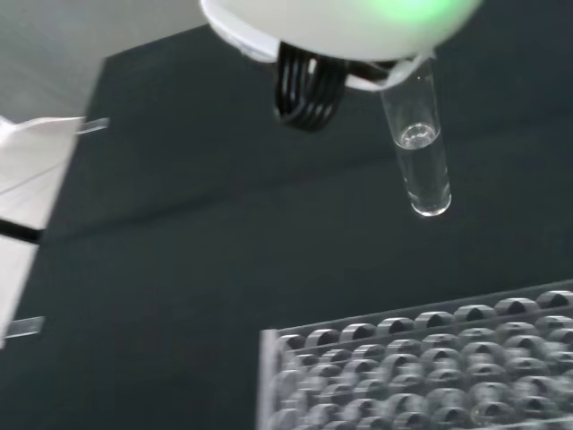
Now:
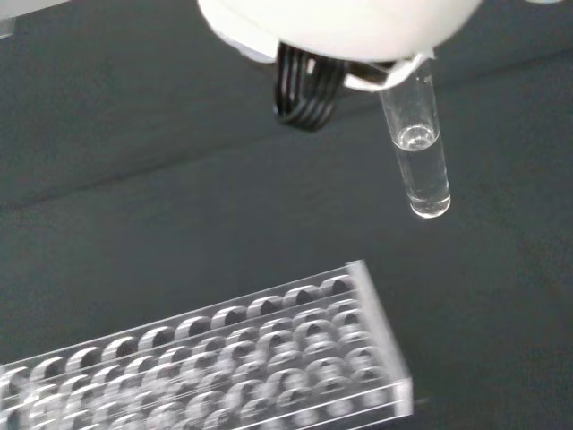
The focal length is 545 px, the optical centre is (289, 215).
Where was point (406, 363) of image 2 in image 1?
out of view
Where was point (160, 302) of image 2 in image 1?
[401, 290]
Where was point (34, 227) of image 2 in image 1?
[272, 210]
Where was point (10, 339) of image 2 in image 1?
[257, 311]
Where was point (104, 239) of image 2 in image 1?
[339, 225]
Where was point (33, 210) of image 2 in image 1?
[270, 194]
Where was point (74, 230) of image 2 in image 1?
[310, 215]
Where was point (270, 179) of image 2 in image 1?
[515, 173]
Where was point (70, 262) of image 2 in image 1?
[308, 244]
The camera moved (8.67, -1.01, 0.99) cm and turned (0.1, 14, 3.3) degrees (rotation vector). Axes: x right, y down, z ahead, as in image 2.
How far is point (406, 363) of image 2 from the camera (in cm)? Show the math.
In image 1: out of view, so can't triangulate
Depth: about 37.7 cm
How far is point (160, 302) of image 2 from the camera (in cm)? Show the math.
In image 1: (401, 290)
Lens distortion: small
Without the rotation = (401, 290) rotated by (-0.1, -14, -3.3) degrees = (270, 287)
Parallax in x = 270 - 160 = 110 px
Pixels from centre = 270 - 289 = -19 px
Depth = (focal length * move right - pixels from centre * move ahead) / parallax = (545 * 8.67 - (-19) * 0.99) / 110 = (4725.15 - (-18.81)) / 110 = 4743.96 / 110 = 43.1 cm
